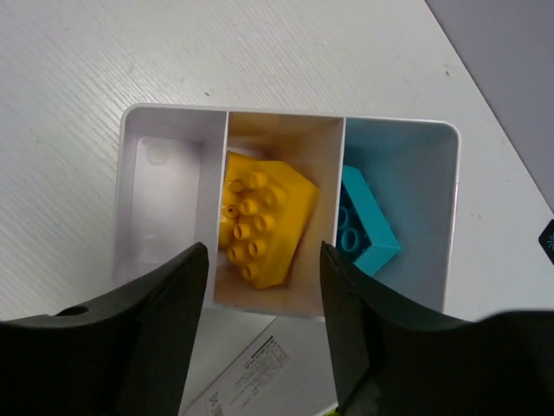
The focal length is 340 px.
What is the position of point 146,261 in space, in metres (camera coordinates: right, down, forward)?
(-0.090, 0.033, 0.234)

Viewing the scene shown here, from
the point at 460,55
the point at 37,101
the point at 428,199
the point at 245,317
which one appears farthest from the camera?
the point at 460,55

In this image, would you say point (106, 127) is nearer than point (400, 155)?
No

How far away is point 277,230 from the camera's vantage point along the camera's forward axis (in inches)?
6.68

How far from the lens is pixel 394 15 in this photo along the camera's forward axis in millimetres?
293

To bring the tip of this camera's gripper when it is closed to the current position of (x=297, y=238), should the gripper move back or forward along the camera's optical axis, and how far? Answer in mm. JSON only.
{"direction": "forward", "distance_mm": 26}

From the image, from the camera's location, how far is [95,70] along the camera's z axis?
22.1cm

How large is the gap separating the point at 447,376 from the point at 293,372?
0.170 m

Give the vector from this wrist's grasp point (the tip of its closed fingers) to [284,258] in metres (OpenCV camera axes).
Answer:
(0.010, 0.007, 0.027)

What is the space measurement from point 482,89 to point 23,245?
40.4 cm

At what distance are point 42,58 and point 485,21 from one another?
0.336m

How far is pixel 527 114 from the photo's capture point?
1.028 ft

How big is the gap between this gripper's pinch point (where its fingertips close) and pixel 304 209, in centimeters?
3.5

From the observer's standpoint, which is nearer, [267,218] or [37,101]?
[267,218]

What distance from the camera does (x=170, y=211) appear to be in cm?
23.7

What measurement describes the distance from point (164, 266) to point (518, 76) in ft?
1.110

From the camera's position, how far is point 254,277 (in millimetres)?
176

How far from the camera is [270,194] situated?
0.172 metres

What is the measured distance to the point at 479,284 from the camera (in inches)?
13.38

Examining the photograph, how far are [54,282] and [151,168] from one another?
96mm

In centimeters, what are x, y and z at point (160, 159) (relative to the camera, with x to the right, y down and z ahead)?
(-8.0, -3.7, 23.3)

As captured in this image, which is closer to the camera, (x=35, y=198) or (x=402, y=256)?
(x=402, y=256)

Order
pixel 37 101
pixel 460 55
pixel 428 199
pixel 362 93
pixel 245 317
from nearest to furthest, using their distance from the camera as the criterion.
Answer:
pixel 428 199, pixel 37 101, pixel 245 317, pixel 362 93, pixel 460 55

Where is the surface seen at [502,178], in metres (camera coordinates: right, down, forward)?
(0.231, -0.035, 0.344)

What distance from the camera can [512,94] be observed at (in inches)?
12.22

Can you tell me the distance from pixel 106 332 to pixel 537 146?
40.2cm

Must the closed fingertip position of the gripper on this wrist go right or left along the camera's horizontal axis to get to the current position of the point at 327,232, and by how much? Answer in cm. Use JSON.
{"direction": "right", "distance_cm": 3.0}
